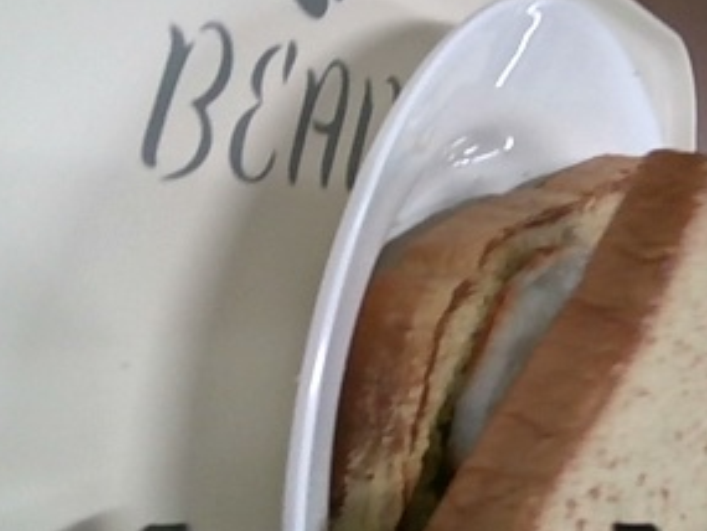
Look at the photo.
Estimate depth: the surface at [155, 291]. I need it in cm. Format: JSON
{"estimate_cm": 17.7}
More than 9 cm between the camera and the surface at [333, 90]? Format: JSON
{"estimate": true}
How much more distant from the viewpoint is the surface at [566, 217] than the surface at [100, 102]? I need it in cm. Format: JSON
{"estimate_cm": 5.6}
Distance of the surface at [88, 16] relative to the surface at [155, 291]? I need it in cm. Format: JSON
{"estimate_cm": 4.9}
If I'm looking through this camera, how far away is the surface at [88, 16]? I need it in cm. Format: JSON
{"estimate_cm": 16.2}
